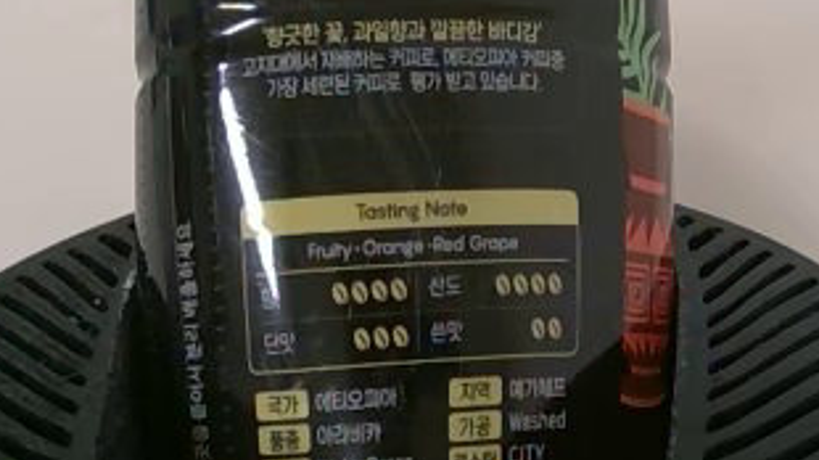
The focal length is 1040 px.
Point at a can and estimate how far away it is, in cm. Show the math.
Position in the image: (405, 101)
Edge pixels: (138, 109), (669, 109)
Apparent size = 669 - 138 = 531 px
Actual size: about 5.3 cm
Depth = focal length * actual size / apparent size = 1040 * 5.3 / 531 = 10.4 cm
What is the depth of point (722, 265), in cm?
11.0
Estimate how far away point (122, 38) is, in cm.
26.4
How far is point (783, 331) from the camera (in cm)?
9.8
